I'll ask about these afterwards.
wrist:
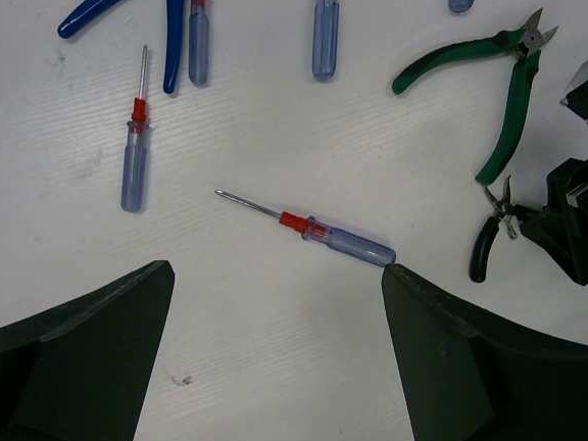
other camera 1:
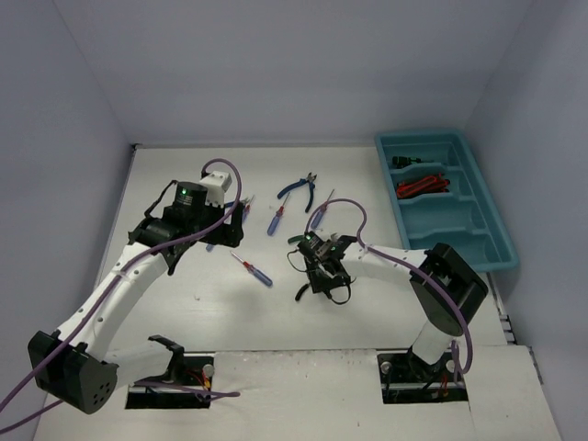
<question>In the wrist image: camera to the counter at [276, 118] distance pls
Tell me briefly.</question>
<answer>The counter at [276, 118] sits about 12.8 in away.</answer>
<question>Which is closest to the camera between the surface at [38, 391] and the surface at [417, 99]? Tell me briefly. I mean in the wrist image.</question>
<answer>The surface at [38, 391] is the nearer one.</answer>
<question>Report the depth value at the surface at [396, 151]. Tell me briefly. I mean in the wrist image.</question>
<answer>Close to 13.4 in.</answer>
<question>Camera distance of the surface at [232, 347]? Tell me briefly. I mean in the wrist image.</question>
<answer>About 13.0 in.</answer>
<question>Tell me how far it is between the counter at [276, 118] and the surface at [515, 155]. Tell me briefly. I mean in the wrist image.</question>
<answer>The distance is about 8.5 in.</answer>
